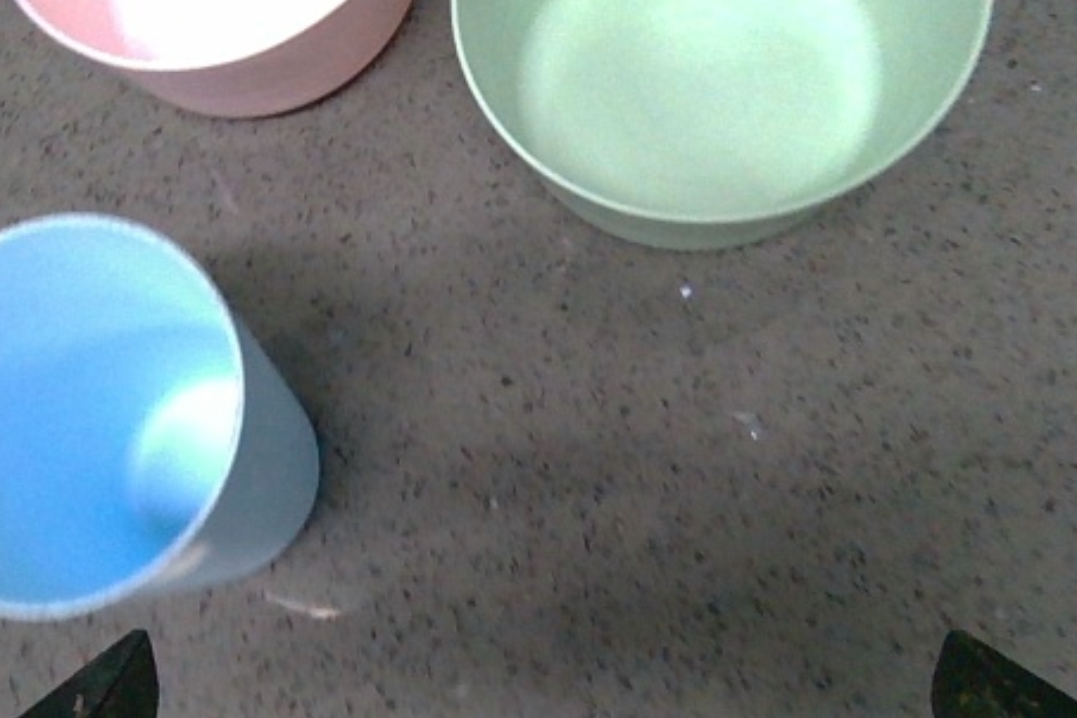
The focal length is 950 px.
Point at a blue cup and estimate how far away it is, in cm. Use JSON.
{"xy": [91, 443], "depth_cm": 23.0}
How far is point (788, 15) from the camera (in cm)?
24.1
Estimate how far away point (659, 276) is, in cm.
23.8
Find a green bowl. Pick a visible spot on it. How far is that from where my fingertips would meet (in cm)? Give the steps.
Where the fingertips would meet: at (522, 657), depth ~ 10.0 cm
Green bowl: at (709, 46), depth ~ 24.5 cm
Forward = object depth - fingertip depth = 24.5 - 10.0 = 14.5 cm
Right of the fingertips ~ 6.0 cm
Down from the fingertips ~ -12.6 cm
Total distance = sqrt(forward**2 + right**2 + down**2) = sqrt(14.5**2 + 6.0**2 + (-12.6)**2) = 20.1 cm
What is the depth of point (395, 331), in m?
0.246
